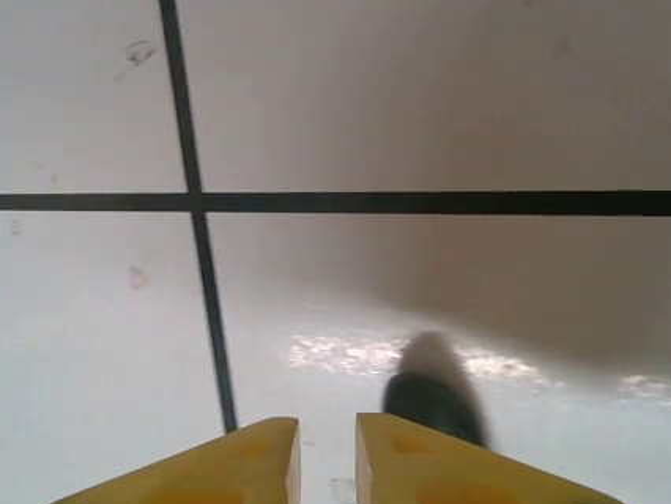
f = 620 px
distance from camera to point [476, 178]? 10 centimetres
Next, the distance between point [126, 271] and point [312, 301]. 4 centimetres
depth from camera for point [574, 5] 9 centimetres
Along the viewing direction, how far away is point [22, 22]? 12 centimetres
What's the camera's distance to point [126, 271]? 14 centimetres
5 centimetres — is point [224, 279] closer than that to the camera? No
